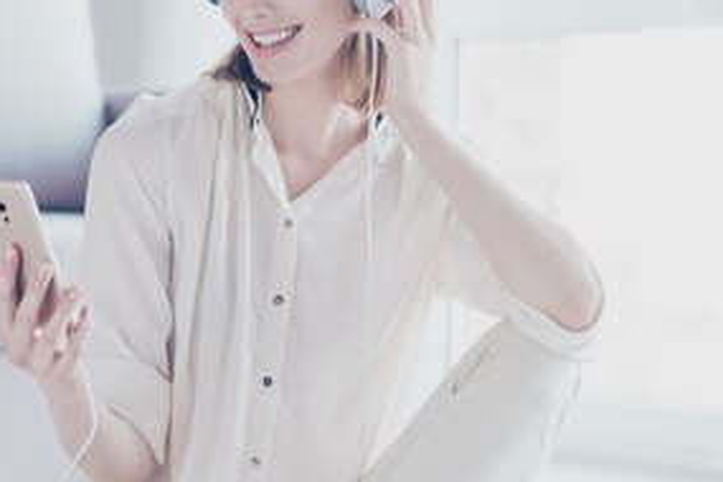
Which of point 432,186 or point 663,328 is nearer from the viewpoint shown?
point 432,186

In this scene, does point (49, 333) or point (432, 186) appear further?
point (432, 186)

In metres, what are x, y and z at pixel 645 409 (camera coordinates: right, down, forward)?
(0.57, 0.34, 4.03)

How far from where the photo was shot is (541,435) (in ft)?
6.17

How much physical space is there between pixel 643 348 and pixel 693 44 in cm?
65

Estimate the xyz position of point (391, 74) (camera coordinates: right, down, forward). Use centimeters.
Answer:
(3, -15, 184)

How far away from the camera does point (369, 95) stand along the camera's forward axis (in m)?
1.98

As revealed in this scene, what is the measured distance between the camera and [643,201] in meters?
4.21

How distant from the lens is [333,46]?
6.22 feet

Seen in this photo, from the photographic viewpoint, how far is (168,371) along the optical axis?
189cm

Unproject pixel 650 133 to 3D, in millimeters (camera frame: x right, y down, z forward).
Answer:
(590, -220, 4152)

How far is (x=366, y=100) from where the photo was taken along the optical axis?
6.52 feet

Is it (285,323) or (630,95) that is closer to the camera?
(285,323)

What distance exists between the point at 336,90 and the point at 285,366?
11.1 inches

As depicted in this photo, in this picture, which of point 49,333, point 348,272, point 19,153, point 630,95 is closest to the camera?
point 49,333

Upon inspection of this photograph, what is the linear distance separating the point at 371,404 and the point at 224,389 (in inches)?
6.5

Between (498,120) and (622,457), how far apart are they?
800 millimetres

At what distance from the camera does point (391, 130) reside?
6.55 ft

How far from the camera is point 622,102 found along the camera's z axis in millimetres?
4178

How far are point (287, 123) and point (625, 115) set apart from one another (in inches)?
90.6

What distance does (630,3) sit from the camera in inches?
154

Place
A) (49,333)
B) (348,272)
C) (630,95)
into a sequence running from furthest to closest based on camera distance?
(630,95) → (348,272) → (49,333)

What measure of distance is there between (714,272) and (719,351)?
0.16 m
